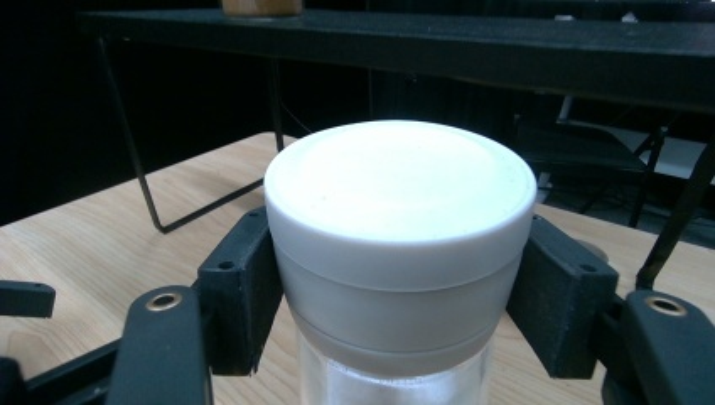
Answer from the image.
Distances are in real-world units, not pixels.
Give an estimate of the distance between point column 139, row 277 and point column 562, row 306. -> 11.3 inches
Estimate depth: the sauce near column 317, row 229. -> not in frame
Of point column 574, row 235 and point column 392, row 372, which is a longer way from the camera? -> point column 574, row 235
Point to the white lid. -> column 400, row 189
